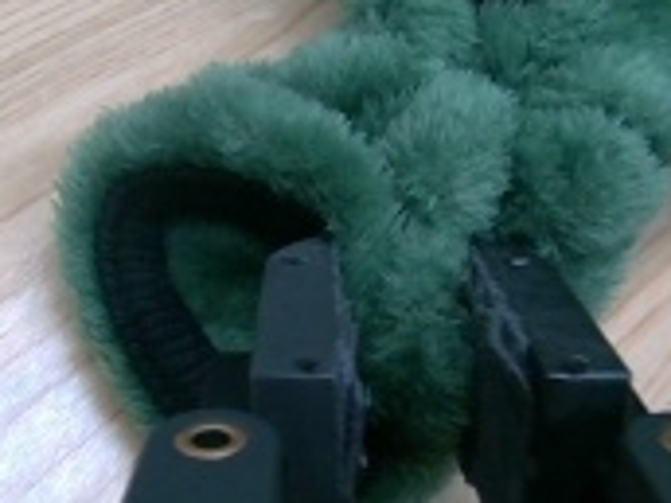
Input: Is the spot at (302, 224) nearer to the camera than the spot at (614, 360), or the other way round?
Output: The spot at (614, 360) is closest.
Input: The spot at (185, 477): less than 10 cm from camera?
Output: Yes
Input: Which is nearer to the camera, would you say: the spot at (454, 364) or the spot at (630, 44)?
Output: Going with the spot at (454, 364).
Input: What is the true 3D distance from the spot at (532, 450) to the spot at (614, 360), in centimeters? No need to be exact.
Output: It comes to 1 cm.
Input: Tell me the distance between the camera and the spot at (536, 341). I need it in centimeters. No need to be exact.
Output: It's roughly 8 cm from the lens.
